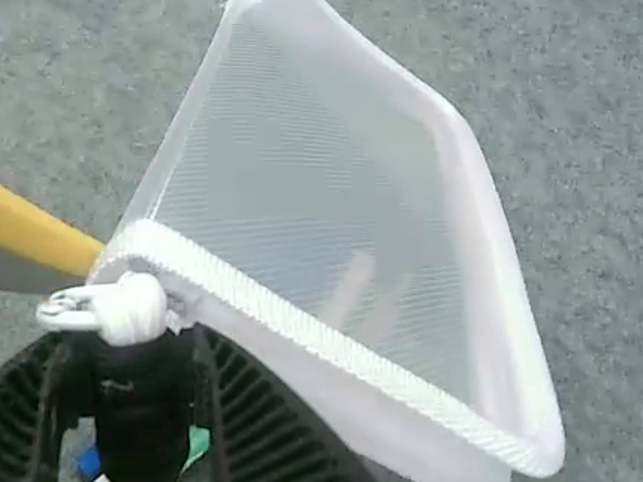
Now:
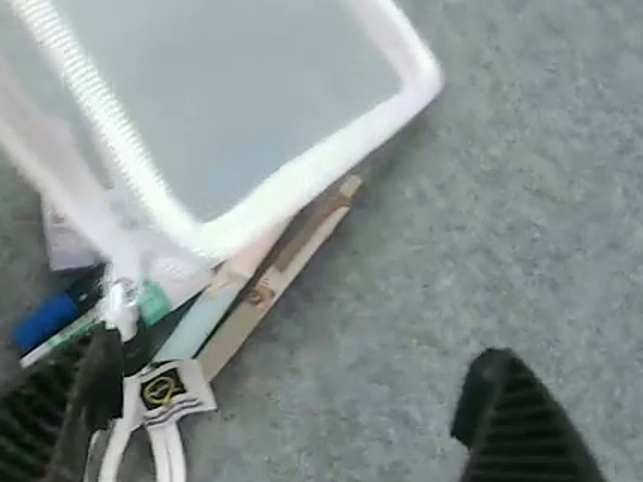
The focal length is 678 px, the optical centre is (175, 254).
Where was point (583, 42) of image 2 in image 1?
[638, 115]
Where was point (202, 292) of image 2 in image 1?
hidden
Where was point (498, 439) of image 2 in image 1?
on the gripper
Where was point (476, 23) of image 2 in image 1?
[521, 107]
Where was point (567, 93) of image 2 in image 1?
[626, 169]
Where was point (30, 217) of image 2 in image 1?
hidden
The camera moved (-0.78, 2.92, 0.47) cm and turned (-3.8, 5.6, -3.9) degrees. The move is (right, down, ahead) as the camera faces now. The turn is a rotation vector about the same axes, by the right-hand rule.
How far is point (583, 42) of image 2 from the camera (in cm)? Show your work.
In image 1: (638, 115)
Lens distortion: small
Without the rotation = (638, 115) rotated by (3.8, -5.6, 3.9) degrees = (561, 106)
Disparity in y = 106 - 42 = 64 px
Pixels from centre = 106 - 254 = -148 px
Depth = (focal length · move down - pixels from centre · move ahead) / disparity = (678 · 2.92 - (-148) · 0.47) / 64 = (1979.76 - (-69.56)) / 64 = 2049.32 / 64 = 32.0 cm
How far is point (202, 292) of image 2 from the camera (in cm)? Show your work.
In image 1: hidden, so can't triangulate
Depth ≈ 26.9 cm
